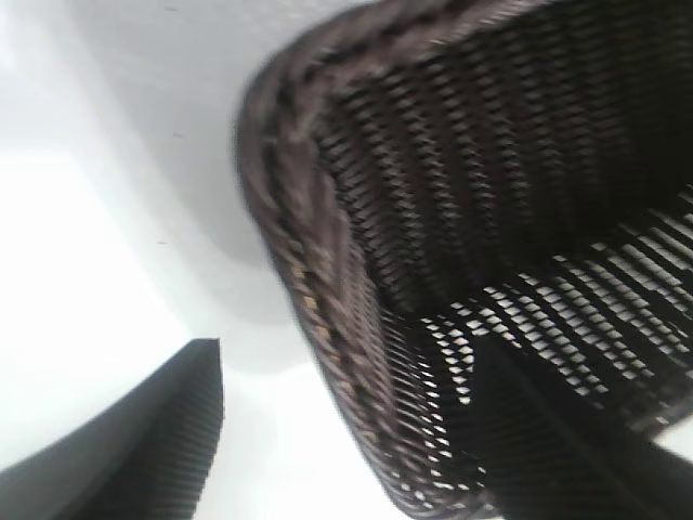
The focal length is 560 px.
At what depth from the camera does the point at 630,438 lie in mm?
81

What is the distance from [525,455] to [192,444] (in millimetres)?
58

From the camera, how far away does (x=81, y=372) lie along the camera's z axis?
274mm

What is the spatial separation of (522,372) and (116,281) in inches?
8.51

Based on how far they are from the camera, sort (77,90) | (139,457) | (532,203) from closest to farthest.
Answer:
1. (139,457)
2. (77,90)
3. (532,203)

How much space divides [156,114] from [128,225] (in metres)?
0.05

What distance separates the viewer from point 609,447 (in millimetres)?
77

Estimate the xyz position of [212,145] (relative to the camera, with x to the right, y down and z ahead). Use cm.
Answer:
(-6.4, -4.6, 25.6)

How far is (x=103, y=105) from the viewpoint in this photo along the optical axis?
0.24 meters

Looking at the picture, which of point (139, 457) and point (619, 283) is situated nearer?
point (139, 457)

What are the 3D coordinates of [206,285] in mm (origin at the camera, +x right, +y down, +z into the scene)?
(-72, 20, 275)

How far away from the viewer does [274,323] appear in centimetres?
28.9

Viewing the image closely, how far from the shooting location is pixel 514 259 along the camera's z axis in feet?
0.98

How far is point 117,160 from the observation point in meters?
0.25

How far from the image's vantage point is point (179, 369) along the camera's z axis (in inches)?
4.00

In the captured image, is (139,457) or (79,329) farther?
(79,329)

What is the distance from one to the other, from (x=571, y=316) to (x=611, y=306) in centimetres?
2.0

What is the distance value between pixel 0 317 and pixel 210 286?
0.09m

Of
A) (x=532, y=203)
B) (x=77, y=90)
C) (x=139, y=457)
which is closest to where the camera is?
(x=139, y=457)

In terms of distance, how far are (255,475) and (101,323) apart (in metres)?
0.12

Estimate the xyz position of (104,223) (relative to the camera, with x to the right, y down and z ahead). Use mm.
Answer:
(-113, -10, 255)

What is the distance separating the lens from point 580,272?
29.9 centimetres
